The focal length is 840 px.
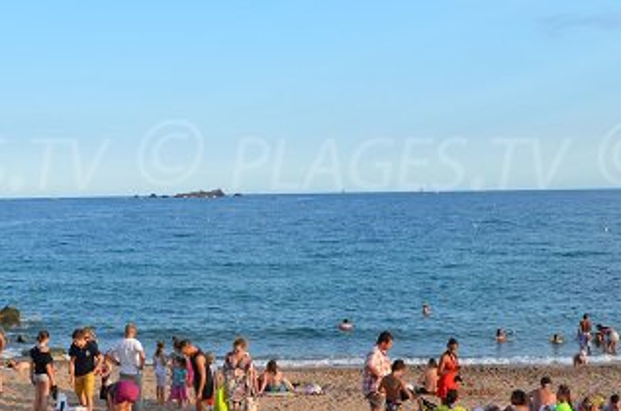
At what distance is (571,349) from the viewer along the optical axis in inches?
1068

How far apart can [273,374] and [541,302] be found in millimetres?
22418

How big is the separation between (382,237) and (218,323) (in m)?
47.9

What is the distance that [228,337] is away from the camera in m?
28.9

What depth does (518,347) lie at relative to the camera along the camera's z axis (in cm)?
2746

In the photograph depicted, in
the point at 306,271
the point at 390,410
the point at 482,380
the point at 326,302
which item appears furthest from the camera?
the point at 306,271

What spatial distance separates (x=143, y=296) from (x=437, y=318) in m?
14.3

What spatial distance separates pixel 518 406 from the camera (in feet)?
42.6

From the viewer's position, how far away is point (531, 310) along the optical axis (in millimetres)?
34995

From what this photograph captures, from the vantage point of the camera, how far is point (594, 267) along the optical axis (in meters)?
50.9

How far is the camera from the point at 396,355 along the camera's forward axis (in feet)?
86.8

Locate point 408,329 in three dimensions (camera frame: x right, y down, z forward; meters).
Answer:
(3.49, 4.50, 30.90)

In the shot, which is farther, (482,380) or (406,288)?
(406,288)

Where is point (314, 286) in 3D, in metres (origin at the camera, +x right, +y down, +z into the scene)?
(0.15, 4.09, 42.35)

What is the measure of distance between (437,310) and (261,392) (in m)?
19.2

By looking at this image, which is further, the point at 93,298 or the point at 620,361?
the point at 93,298

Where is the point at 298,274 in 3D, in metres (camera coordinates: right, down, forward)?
(-0.70, 3.93, 47.51)

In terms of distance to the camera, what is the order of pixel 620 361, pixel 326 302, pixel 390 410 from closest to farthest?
pixel 390 410
pixel 620 361
pixel 326 302

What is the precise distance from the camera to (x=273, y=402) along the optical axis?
1608 cm

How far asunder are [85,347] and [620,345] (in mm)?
19525

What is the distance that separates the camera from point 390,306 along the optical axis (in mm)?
36236

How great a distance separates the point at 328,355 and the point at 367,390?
14.0 m

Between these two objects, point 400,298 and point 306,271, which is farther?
point 306,271
